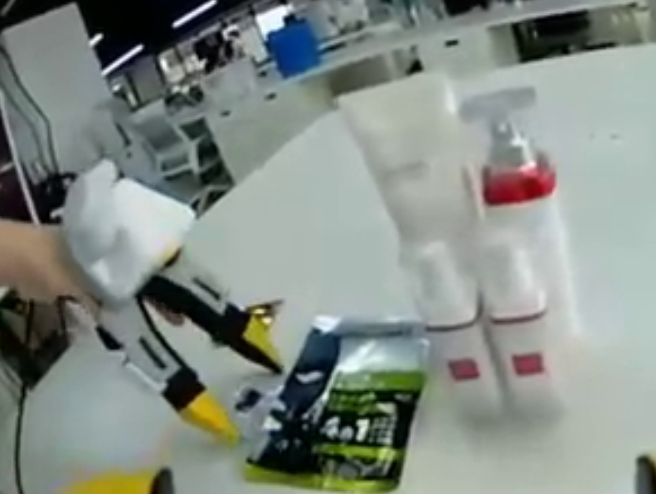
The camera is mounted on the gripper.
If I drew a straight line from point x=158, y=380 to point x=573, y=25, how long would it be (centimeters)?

335.5 cm.

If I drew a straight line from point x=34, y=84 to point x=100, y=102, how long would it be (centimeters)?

76.4 cm.

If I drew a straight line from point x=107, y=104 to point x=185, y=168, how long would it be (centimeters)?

124.1 cm.

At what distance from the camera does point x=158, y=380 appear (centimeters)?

29.8 cm.

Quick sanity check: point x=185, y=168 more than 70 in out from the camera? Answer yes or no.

Yes.

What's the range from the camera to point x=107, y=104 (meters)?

3.914 m.

